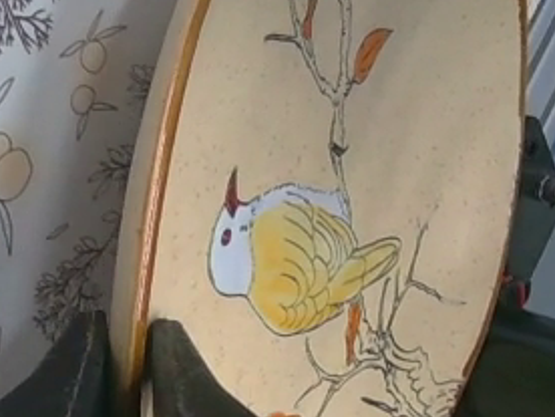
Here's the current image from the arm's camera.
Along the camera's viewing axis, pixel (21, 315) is 15.8 centimeters out.
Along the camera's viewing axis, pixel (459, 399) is 28.0 centimeters out.
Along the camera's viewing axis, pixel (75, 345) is 12.1 centimeters out.
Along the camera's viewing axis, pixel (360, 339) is 23.9 centimeters out.
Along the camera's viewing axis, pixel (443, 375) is 26.9 centimeters out.
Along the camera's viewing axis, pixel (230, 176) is 17.7 centimeters out.
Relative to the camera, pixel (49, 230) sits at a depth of 16.0 centimeters.
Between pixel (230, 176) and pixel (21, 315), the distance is 5.5 centimeters.
